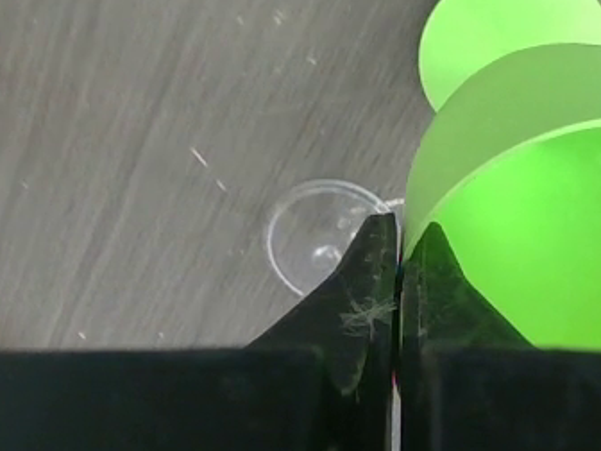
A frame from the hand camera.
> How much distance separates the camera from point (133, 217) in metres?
0.365 meters
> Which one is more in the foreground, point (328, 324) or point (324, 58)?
point (328, 324)
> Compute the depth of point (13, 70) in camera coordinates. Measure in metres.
0.343 meters
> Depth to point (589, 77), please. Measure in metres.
0.124 meters
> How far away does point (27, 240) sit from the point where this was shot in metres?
0.387 meters
